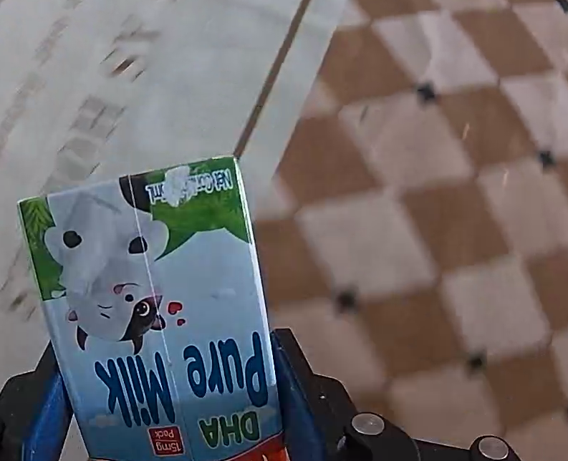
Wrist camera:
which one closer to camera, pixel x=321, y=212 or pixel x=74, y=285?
I'd say pixel x=74, y=285.
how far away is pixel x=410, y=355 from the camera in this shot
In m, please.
Depth: 0.230 meters.
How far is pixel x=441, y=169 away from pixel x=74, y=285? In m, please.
Looks like 0.208 meters.
